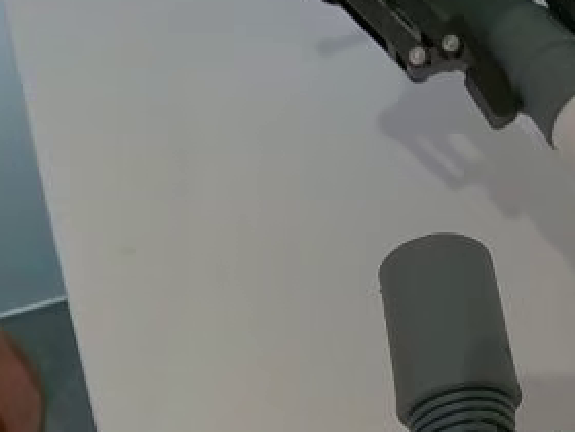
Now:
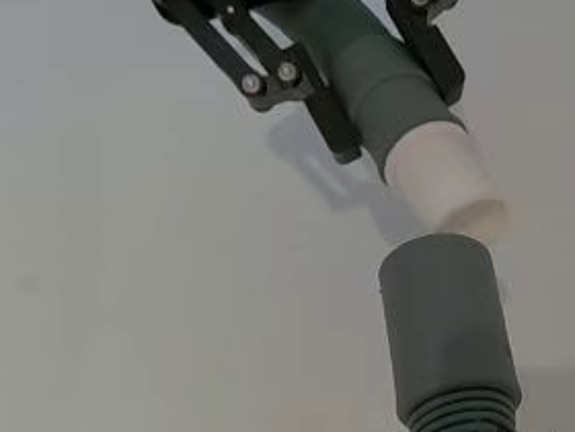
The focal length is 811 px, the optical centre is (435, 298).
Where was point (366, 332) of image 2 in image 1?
hidden
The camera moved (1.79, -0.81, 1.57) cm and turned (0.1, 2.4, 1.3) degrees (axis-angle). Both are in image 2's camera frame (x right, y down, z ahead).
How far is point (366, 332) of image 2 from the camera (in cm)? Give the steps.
In image 1: hidden, so can't triangulate
Depth ≈ 34.5 cm
